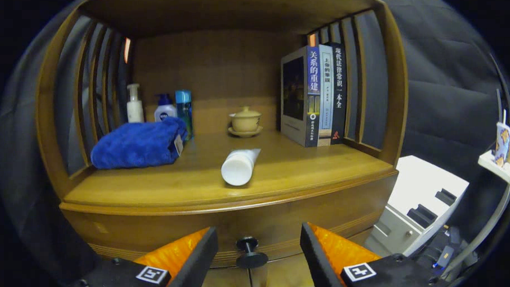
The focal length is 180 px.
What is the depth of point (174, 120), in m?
0.374
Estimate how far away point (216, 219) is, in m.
0.198
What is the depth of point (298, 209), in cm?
22.5
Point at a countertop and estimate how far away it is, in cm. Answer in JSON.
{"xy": [287, 174], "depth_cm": 26.5}
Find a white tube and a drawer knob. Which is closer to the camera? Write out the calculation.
White tube: at (239, 165), depth ≈ 21.9 cm
Drawer knob: at (251, 252), depth ≈ 19.2 cm
Comparison: 19.2 < 21.9
Answer: drawer knob
